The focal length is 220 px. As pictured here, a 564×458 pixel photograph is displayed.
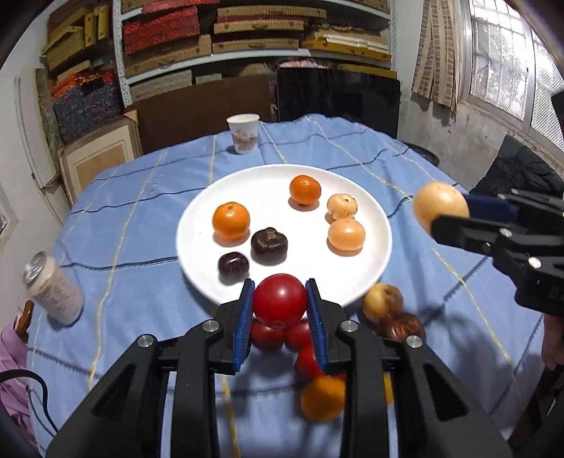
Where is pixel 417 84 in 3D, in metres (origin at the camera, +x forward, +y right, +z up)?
(1.047, 1.001, 1.068)

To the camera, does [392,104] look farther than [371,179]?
Yes

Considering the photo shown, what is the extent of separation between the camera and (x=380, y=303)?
0.553 feet

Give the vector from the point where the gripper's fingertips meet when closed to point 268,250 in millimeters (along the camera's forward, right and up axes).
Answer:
(96, -11, 16)

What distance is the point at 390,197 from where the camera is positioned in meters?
0.33

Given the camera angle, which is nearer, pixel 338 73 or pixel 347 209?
pixel 347 209

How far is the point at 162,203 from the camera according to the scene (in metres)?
0.35

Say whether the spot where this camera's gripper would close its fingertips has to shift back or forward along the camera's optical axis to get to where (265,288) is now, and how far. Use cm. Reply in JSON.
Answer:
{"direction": "back", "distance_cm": 2.1}

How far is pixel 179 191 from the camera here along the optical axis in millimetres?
374

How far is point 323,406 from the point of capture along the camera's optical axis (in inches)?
4.44

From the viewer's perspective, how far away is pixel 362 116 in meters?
1.32

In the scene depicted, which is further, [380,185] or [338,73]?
[338,73]

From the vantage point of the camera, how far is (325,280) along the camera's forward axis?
221 millimetres

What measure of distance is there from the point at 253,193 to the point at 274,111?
1140 mm

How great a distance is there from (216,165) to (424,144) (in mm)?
1632

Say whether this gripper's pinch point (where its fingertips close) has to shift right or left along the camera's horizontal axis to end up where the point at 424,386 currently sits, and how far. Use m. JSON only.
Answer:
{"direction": "right", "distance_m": 0.044}

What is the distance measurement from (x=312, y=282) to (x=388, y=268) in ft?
0.55

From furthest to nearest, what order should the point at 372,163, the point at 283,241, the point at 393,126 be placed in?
1. the point at 393,126
2. the point at 372,163
3. the point at 283,241

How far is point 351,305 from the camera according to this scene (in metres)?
0.21

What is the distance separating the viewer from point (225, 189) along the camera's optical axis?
317mm

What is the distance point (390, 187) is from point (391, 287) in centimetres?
23.1

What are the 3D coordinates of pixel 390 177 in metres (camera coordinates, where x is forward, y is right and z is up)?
(0.360, 0.209, 0.103)

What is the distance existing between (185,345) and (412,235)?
0.953ft

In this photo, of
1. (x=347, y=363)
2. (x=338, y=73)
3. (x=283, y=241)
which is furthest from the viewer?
(x=338, y=73)

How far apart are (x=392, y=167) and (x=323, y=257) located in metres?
0.28

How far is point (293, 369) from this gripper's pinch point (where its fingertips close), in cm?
9.1

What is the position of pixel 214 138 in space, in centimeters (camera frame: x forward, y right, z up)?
(55.8, -18.2, 26.5)
